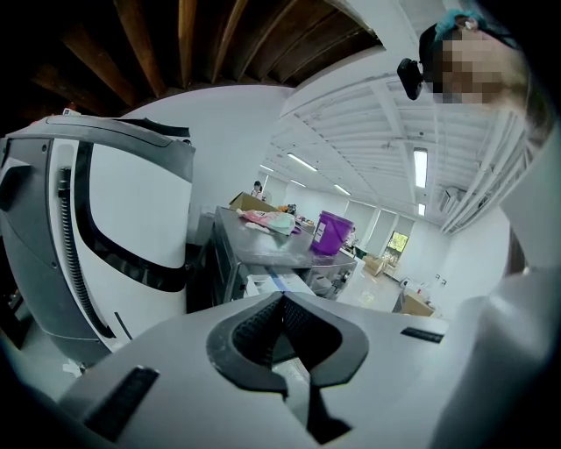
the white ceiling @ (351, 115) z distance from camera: 1.51 metres.
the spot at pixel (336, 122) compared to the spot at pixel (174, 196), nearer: The spot at pixel (174, 196).
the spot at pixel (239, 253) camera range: 0.29 metres.
